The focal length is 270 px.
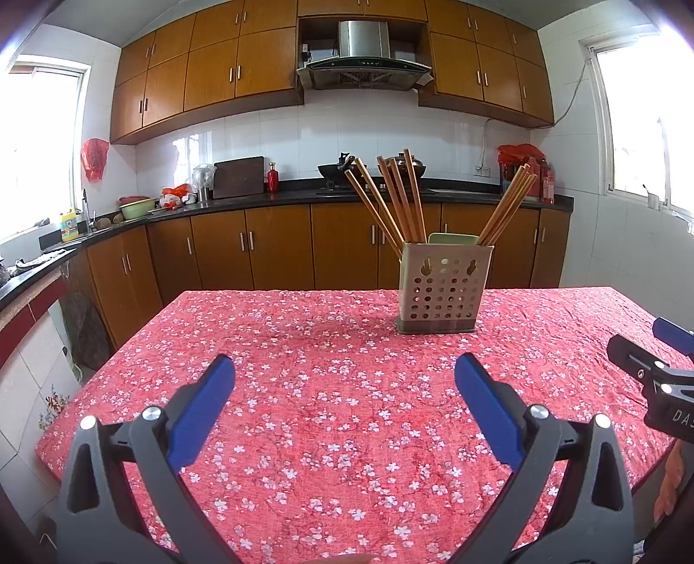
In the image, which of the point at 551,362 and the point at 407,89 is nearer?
the point at 551,362

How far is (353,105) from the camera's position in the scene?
5.505ft

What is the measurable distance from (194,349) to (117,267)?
1346mm

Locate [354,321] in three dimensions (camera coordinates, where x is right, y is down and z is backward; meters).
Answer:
(0.013, 0.062, -0.434)

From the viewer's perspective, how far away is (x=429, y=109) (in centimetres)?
169.2

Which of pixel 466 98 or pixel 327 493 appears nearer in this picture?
pixel 327 493

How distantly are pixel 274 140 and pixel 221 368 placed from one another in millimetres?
2053

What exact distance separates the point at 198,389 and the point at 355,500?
6.65 inches

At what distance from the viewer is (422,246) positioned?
13.25 inches

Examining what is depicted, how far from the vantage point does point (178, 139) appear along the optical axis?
5.507 feet

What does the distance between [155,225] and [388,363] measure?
1746 mm

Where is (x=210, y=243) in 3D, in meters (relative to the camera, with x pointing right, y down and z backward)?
(-0.819, -0.244, -1.456)

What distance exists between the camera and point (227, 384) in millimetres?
101

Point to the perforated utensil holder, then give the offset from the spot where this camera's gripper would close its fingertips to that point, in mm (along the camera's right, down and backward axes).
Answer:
(442, 290), offset (138, -24, -236)

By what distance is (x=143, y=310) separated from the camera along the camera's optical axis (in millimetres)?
1356

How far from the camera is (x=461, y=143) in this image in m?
1.79

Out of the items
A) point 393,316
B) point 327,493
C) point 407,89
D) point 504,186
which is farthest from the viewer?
point 504,186

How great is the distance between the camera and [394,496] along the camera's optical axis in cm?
16.2
